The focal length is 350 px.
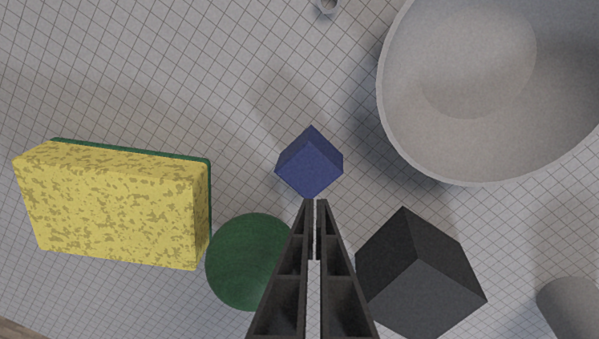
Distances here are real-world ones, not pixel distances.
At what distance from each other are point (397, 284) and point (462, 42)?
0.15 m

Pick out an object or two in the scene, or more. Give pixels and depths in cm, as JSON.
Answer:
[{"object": "nut", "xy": [320, 3], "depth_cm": 18.9}, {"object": "block", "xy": [309, 163], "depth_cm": 20.7}, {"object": "sponge", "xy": [117, 202], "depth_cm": 22.4}, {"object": "cylinder", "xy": [592, 327], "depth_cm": 22.4}, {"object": "bowl", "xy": [505, 76], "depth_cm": 19.8}, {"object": "ball", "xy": [244, 258], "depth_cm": 21.0}]

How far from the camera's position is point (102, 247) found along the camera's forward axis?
24.3 centimetres

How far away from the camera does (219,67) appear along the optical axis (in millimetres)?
217

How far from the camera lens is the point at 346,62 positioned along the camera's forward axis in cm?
20.8

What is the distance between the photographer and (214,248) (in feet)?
0.72

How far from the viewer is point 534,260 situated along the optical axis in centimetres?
25.8

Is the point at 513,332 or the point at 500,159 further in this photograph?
the point at 513,332

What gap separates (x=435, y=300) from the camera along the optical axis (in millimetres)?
211

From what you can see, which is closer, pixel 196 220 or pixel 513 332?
pixel 196 220

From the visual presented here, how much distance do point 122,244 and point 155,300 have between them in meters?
0.10

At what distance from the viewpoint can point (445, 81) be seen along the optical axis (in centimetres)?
20.3

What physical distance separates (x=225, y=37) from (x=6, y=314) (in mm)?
357

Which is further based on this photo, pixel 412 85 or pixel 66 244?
pixel 66 244

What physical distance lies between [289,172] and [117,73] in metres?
0.13

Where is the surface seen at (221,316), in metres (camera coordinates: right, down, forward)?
(-0.072, 0.136, 0.321)

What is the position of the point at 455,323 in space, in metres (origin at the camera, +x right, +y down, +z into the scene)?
(0.101, 0.100, 0.218)

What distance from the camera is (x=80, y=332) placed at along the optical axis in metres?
0.35
